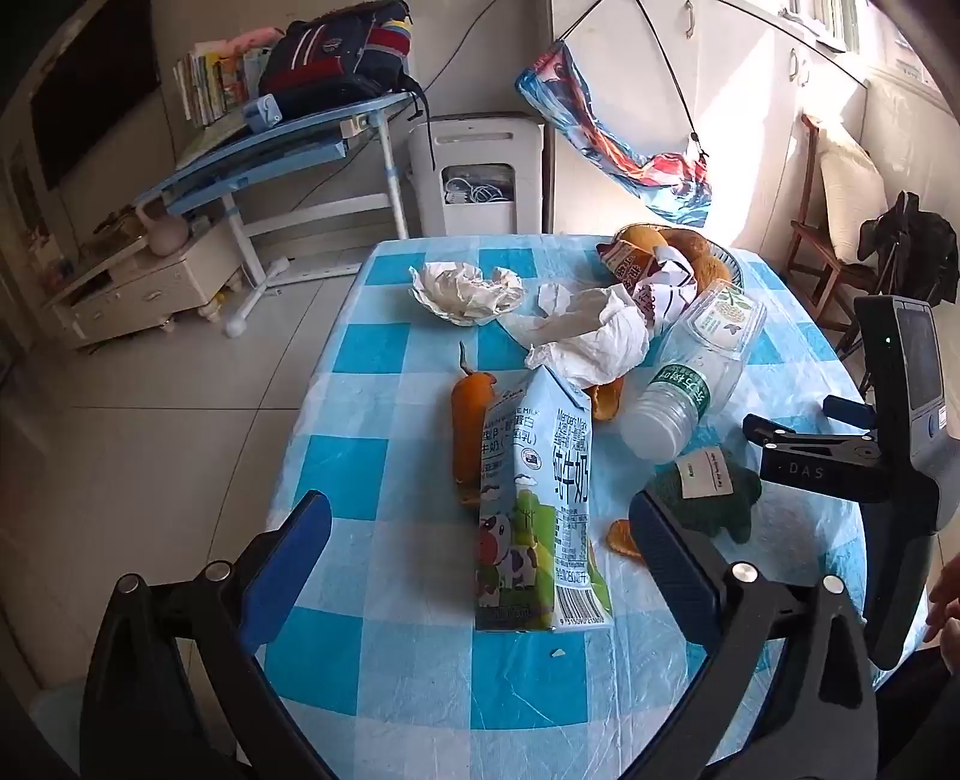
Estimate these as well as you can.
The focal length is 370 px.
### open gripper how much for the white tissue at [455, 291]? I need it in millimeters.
I'd put it at 89 mm.

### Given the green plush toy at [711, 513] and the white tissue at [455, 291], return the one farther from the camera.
The white tissue is the more distant one.

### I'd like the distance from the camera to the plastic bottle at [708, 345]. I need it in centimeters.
19.2 cm from the camera.

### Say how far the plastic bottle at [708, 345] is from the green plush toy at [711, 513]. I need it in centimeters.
Around 9.9 cm, point to point.

